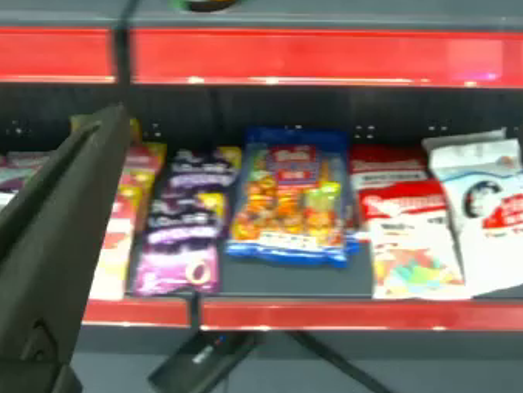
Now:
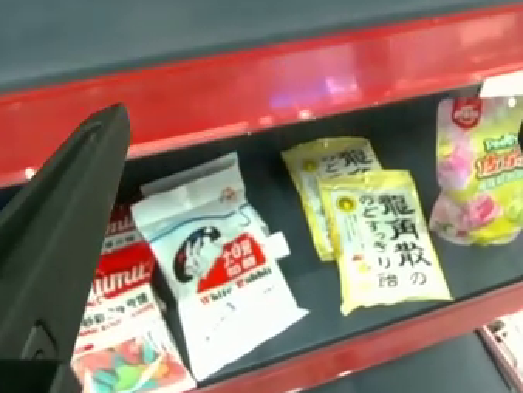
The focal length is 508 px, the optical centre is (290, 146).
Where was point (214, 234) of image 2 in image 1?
[495, 188]
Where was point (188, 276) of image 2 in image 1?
[473, 214]
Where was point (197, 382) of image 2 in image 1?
[472, 296]
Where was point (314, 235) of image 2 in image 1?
out of view
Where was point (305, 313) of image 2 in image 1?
out of view
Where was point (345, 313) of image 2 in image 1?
out of view
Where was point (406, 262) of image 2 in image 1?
out of view
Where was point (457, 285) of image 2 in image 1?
out of view
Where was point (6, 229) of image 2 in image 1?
on the gripper
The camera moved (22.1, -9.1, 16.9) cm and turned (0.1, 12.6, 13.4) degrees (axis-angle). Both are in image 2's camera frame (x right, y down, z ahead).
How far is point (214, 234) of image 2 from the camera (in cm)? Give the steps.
Same point in image 1: (495, 188)
Lens distortion: small
With the camera's turn undone = (495, 188) rotated by (-0.1, -12.6, -13.4) degrees = (379, 153)
Parallax in x = 379 - 214 = 165 px
Pixels from centre = 379 - 290 = 89 px
Depth = (focal length * move right - pixels from centre * move ahead) / parallax = (508 * 22.1 - 89 * 16.9) / 165 = (11226.8 - 1504.1) / 165 = 9722.7 / 165 = 58.9 cm
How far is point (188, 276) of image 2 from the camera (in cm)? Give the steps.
Same point in image 1: (473, 214)
Lens distortion: small
With the camera's turn undone = (473, 214) rotated by (-0.1, -12.6, -13.4) degrees = (365, 182)
Parallax in x = 365 - 188 = 177 px
Pixels from centre = 365 - 290 = 75 px
Depth = (focal length * move right - pixels from centre * move ahead) / parallax = (508 * 22.1 - 75 * 16.9) / 177 = (11226.8 - 1267.5) / 177 = 9959.3 / 177 = 56.3 cm
